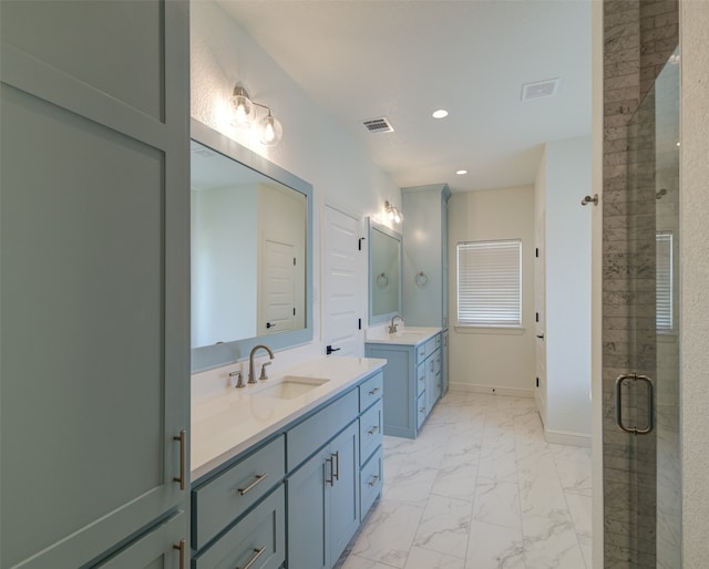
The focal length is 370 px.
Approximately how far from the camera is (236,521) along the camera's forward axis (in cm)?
112

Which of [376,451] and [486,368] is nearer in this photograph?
[376,451]

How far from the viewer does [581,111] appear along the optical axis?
2787mm

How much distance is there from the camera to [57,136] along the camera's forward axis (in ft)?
2.12

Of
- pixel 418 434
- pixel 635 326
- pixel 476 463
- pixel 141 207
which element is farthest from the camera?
pixel 418 434

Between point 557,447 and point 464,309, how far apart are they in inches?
84.6

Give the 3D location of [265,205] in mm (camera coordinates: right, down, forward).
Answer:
(-503, -447, 2070)

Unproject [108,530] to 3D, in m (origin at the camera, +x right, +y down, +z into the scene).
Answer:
(-0.48, 0.48, 0.72)

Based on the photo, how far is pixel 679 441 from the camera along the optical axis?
102 centimetres

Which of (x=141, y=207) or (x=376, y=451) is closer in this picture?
(x=141, y=207)

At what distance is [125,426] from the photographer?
760 mm

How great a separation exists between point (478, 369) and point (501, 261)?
4.87 feet

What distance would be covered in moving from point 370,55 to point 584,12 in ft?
3.57

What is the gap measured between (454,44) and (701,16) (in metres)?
1.54

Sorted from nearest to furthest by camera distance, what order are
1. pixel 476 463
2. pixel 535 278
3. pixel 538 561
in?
pixel 538 561 < pixel 476 463 < pixel 535 278

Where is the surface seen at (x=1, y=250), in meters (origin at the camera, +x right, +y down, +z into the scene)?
(-0.55, -0.05, 0.57)

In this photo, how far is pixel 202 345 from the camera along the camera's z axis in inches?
63.9

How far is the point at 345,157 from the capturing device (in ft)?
10.3

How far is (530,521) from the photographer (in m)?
2.21

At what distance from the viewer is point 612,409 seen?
1.49m

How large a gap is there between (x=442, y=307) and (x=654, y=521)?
3.35m

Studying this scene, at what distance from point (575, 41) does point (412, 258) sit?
2900 mm

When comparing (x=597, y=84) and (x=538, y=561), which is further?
(x=538, y=561)
